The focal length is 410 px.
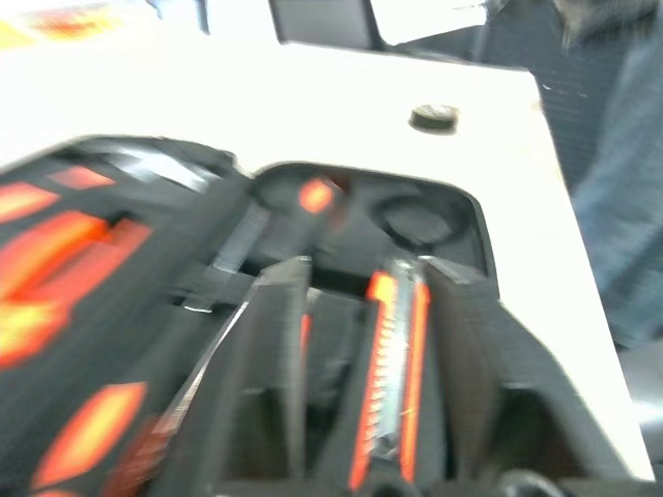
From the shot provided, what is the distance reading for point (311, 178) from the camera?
0.26 metres

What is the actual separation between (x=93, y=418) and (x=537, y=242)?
0.24 m

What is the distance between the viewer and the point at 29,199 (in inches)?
8.52

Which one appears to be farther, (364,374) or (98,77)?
(98,77)

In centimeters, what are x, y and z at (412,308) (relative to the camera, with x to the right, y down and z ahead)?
(3.5, 2.4, 17.4)

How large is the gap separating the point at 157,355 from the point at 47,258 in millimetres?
80

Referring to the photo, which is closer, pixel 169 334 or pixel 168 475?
pixel 168 475

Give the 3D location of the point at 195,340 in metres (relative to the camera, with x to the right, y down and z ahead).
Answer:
(-0.051, 0.033, 0.153)

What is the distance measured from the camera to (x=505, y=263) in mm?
231

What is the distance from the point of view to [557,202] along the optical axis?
0.956 feet

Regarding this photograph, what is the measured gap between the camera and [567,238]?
0.834 ft

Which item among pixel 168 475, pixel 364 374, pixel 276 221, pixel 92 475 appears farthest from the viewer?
pixel 276 221

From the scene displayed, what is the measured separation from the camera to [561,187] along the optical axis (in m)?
0.31

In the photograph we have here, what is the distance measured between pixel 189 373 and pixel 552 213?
252mm

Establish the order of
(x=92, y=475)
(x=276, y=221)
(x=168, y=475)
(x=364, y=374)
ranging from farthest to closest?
(x=276, y=221) → (x=364, y=374) → (x=92, y=475) → (x=168, y=475)

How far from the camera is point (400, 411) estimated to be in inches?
5.37

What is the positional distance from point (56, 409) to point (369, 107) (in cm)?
39.4

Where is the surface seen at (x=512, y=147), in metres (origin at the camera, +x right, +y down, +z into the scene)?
(0.164, -0.095, 0.369)

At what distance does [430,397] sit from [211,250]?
0.12 m

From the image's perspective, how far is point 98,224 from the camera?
0.669 feet

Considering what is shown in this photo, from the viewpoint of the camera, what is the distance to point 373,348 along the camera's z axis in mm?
156

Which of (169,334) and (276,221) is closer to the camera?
(169,334)

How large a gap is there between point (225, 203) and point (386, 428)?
0.14 metres
